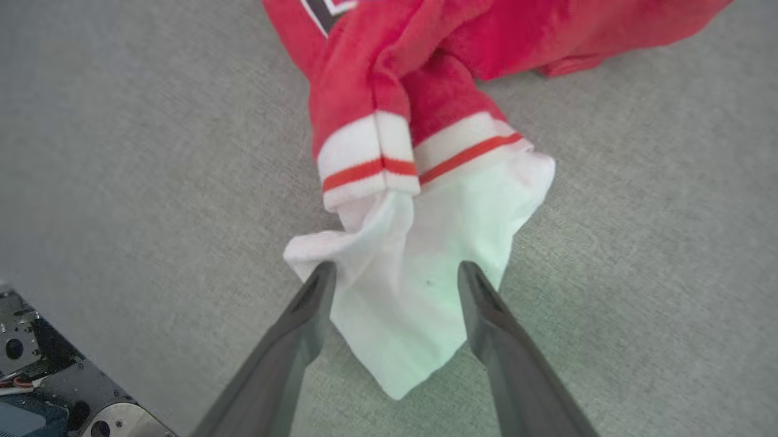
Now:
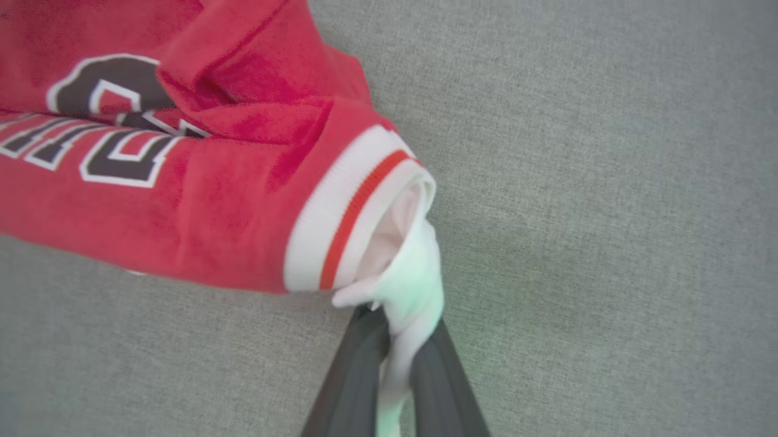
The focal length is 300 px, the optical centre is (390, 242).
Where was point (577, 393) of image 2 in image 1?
out of view
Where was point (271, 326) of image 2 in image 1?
[571, 237]
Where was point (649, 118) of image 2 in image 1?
out of view
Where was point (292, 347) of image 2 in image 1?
[586, 267]
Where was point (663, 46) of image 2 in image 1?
out of view
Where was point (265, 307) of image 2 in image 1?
[572, 214]
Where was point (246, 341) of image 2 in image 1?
[537, 243]
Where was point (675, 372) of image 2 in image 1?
out of view
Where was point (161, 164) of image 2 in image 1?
moved
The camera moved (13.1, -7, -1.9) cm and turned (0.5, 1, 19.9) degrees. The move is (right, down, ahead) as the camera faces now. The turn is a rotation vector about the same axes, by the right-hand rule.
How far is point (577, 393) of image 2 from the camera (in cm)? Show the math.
Match in image 1: out of view, so can't triangulate
Depth by eye ≈ 14.8 cm
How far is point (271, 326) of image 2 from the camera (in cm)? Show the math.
Match in image 1: (571, 237)
Lens distortion: small
Corrected for the turn = (571, 237) rotated by (-0.5, -1, -19.9) degrees = (552, 180)
Parallax in x = 552 − 271 = 281 px
Pixels from centre = 552 − 390 = 162 px
Depth = (focal length × move right − pixels from centre × move ahead) / parallax = (300 × 13.1 − 162 × (-1.9)) / 281 = (3930 − (-307.8)) / 281 = 4237.8 / 281 = 15.1 cm
